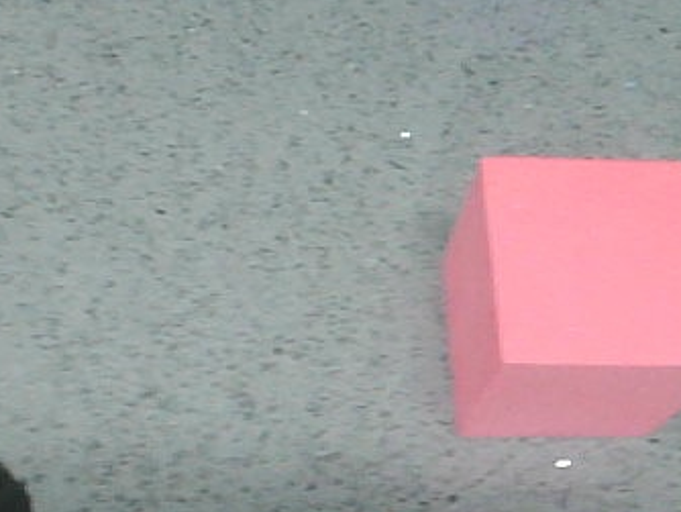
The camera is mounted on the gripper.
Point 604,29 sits 373 millimetres from the camera.
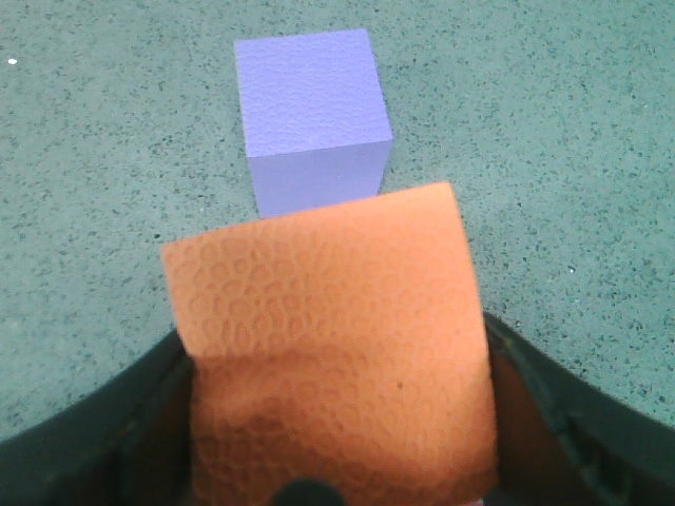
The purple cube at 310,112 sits 215 millimetres from the camera.
